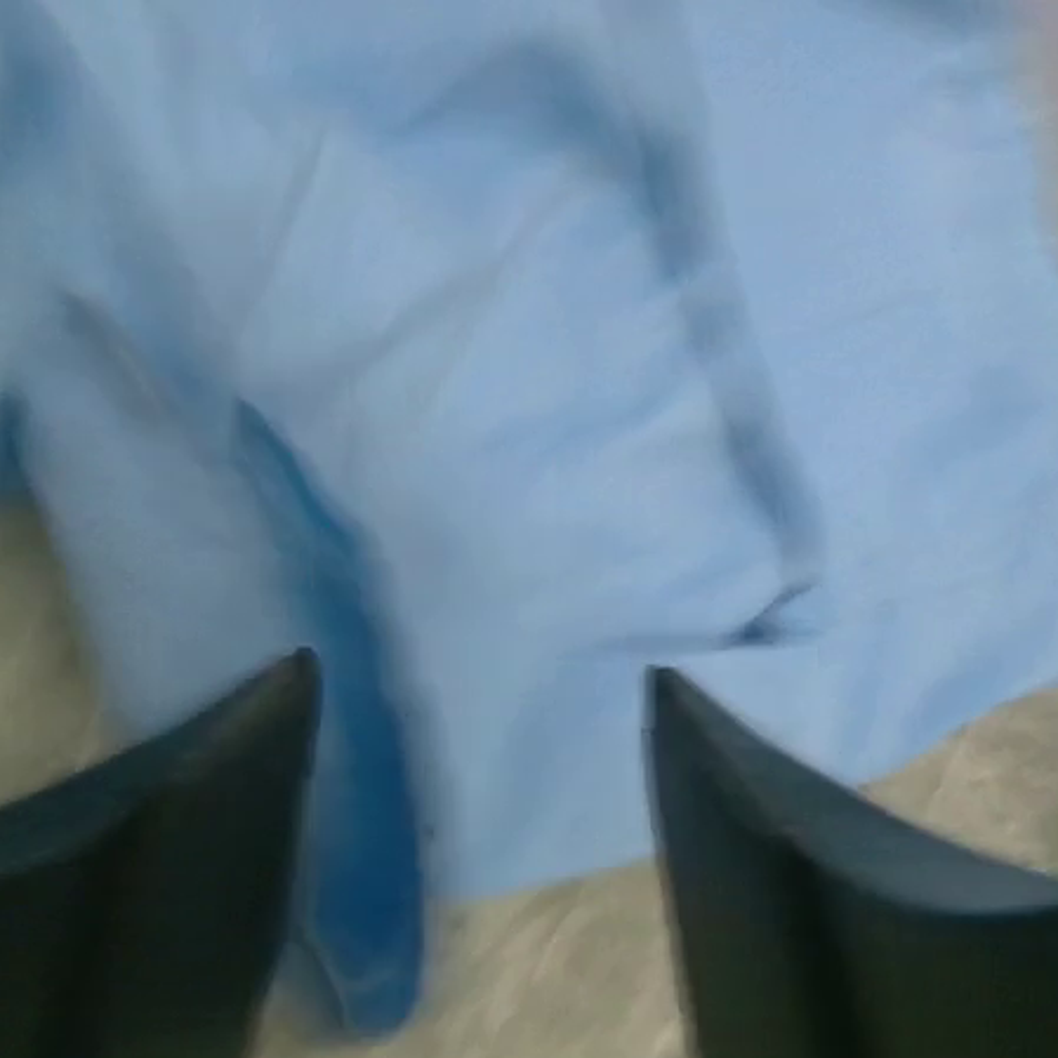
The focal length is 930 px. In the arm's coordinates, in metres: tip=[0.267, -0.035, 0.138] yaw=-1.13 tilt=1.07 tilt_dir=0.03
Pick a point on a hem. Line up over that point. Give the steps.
Hem: at (354, 896)
Spot straight below the gripper: (223, 653)
Offset right in the picture ≈ 0.042 m
Offset up in the picture ≈ -0.073 m
Picture right, in the arm's axes = (cos(yaw), sin(yaw)) = (cos(-1.13), sin(-1.13)) = (0.427, -0.904)
Picture up, in the arm's axes = (-sin(yaw), cos(yaw)) = (0.904, 0.427)
Move = offset right × picture right + offset up × picture up = 0.042 × (0.427, -0.904) + (-0.073) × (0.904, 0.427) = (-0.048, -0.069) m
Target = tip + move = (0.267, -0.035) + (-0.048, -0.069) = (0.219, -0.104) m
Length of the move = √((-0.048)² + (-0.069)²) = 0.084 m
Lined up already (within 0.02 m)? 0.084 ≥ 0.02, so no
